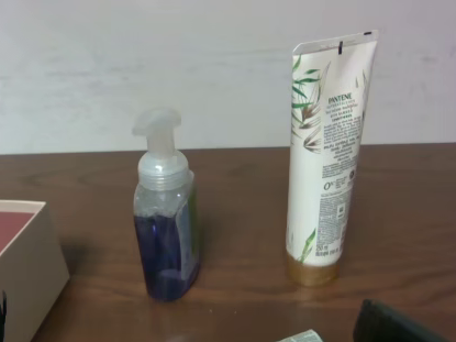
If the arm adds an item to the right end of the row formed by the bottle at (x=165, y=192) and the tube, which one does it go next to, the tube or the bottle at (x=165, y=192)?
The tube.
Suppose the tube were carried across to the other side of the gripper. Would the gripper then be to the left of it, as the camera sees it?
No.
